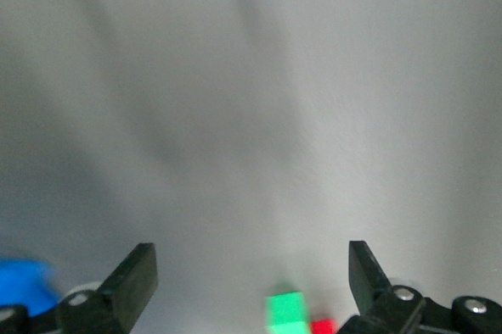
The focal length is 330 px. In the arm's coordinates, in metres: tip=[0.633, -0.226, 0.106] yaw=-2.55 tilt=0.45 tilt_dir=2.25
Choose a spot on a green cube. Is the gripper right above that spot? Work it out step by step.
Green cube: at (285, 314)
Where the gripper would land: (254, 147)
Offset right in the image ≈ 0.023 m
Offset up in the image ≈ -0.199 m
Image right, in the arm's axes = (cos(yaw), sin(yaw)) = (cos(-2.55), sin(-2.55)) = (-0.830, -0.558)
Image up, in the arm's axes = (-sin(yaw), cos(yaw)) = (0.558, -0.830)
Move = offset right × image right + offset up × image up = 0.023 × (-0.830, -0.558) + (-0.199) × (0.558, -0.830) = (-0.130, 0.152) m
New position = tip + move = (0.633, -0.226) + (-0.130, 0.152) = (0.503, -0.074) m
Distance to move = √((-0.130)² + 0.152²) = 0.200 m
Lined up (within 0.02 m)? 0.200 ≥ 0.02, so no
